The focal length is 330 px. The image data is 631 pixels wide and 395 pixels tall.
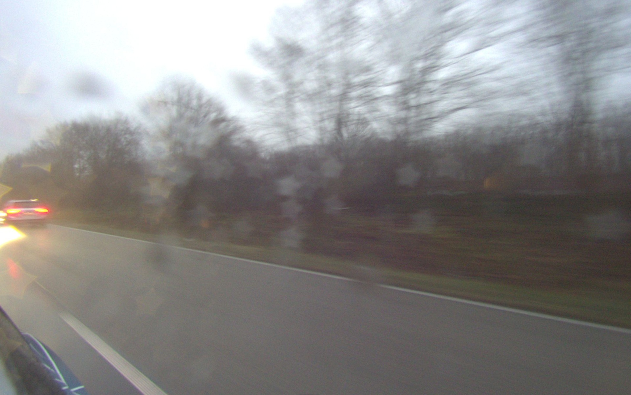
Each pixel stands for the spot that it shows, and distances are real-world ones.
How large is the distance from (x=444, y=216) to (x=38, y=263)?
1070 centimetres

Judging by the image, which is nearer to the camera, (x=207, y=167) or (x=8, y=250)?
(x=8, y=250)

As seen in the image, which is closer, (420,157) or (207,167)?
(420,157)

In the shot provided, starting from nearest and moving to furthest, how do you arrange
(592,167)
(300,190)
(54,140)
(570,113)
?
(592,167)
(570,113)
(300,190)
(54,140)

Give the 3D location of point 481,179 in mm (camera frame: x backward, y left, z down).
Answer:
(-10380, -5406, -510)

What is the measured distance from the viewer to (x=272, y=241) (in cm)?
1198

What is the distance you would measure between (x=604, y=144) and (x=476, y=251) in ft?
12.0

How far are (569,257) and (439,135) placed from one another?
607 centimetres

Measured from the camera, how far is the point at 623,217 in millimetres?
7165

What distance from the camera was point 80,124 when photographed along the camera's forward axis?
1470 inches

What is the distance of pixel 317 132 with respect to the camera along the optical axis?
54.7 feet

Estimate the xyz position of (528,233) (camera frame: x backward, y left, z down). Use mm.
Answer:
(-7806, -5190, 864)

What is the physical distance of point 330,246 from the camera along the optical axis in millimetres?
10203

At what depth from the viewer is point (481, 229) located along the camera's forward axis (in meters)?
8.51

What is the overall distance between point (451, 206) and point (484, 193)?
3.51 ft

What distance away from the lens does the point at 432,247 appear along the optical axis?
8576 mm

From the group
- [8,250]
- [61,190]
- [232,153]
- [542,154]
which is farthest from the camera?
[61,190]

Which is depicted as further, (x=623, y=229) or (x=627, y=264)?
(x=623, y=229)

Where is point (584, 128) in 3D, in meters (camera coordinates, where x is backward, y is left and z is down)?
(-8.16, -6.81, -1.63)

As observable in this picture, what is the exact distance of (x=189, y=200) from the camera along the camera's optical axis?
66.2 feet

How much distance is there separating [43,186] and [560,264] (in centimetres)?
5921

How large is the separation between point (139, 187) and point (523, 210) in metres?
23.4

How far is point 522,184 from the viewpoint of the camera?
8726 millimetres
